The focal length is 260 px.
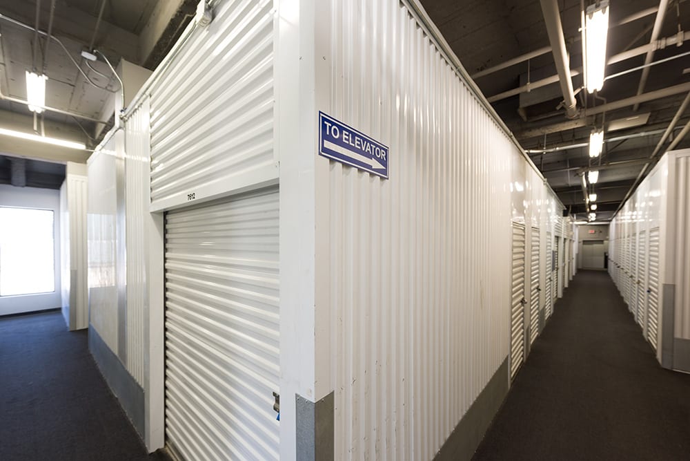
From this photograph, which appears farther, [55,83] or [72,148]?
[72,148]

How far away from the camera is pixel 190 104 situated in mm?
1870

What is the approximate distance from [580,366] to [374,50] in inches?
217

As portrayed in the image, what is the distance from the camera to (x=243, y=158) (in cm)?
139

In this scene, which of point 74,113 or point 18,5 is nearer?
point 18,5

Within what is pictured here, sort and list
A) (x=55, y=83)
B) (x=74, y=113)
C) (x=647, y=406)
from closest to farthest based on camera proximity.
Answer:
1. (x=647, y=406)
2. (x=55, y=83)
3. (x=74, y=113)

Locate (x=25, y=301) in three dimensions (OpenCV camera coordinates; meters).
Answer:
(-8.90, 1.98, 7.14)

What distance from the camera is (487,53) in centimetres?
353

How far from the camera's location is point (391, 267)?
55.8 inches

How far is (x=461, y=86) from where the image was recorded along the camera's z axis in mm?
2219

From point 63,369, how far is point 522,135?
355 inches

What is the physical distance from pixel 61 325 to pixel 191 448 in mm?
7133

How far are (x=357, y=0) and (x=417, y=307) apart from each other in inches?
66.2

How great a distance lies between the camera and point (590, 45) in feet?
7.27

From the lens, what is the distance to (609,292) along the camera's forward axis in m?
10.0

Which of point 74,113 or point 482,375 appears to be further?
point 74,113

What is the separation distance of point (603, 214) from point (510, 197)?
18.4 m

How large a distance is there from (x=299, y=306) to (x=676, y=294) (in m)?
5.84

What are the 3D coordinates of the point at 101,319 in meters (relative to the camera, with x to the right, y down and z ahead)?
(-3.80, 1.39, 4.00)

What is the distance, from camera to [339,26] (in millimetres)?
1107

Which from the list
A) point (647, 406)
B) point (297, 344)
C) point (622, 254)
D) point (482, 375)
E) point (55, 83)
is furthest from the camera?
point (622, 254)

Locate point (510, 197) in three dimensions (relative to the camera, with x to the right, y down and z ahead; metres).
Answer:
(2.22, -0.44, 3.42)

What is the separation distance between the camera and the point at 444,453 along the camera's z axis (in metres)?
1.92
